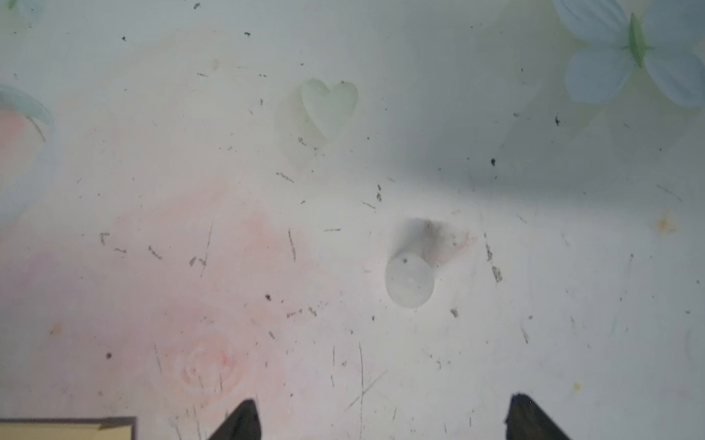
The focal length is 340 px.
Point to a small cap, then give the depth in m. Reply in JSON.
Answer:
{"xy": [409, 282], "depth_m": 0.197}

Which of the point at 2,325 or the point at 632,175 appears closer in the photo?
the point at 632,175

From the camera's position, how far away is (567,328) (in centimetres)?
19.1

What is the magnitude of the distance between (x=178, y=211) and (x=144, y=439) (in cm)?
12.2

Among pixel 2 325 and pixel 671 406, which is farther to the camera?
pixel 2 325

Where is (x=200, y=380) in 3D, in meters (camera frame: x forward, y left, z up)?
(0.205, 0.086, -0.086)

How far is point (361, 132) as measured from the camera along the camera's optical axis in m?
0.205

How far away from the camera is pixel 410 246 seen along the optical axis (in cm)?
20.0

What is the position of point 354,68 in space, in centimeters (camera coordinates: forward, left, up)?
(20.7, -0.2, 8.5)

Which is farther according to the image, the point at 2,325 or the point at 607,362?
the point at 2,325

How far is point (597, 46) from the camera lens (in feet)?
0.646

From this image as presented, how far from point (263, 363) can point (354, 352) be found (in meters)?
0.052

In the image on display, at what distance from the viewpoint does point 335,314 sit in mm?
201

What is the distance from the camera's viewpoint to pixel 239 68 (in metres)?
0.212

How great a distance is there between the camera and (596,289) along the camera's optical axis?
0.627ft

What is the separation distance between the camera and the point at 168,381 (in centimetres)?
20.7

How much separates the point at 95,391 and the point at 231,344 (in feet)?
0.265

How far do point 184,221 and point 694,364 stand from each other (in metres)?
0.307
